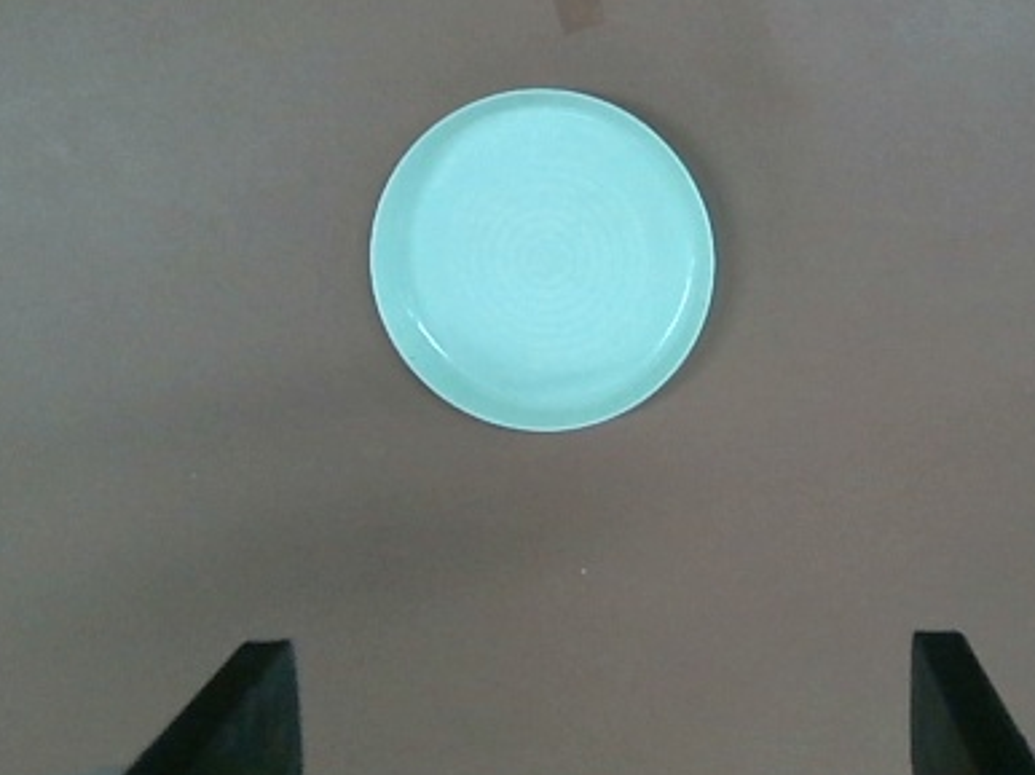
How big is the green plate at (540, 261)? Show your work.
Real span ≈ 18.7 cm
Edges: (368, 260), (714, 260)
Span in pixels = 714 − 368 = 346 px
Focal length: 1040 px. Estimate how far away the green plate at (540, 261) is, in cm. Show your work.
Distance from the camera = focal length × real span ÷ span in pixels = 1040 × 18.7 ÷ 346 = 56.2 cm
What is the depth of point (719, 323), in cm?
57.7
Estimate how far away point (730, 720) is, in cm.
60.3
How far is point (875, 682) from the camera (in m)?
0.60
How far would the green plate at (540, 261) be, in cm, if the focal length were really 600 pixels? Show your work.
Distance from the camera = focal length × real span ÷ span in pixels = 600 × 18.7 ÷ 346 = 32.4 cm
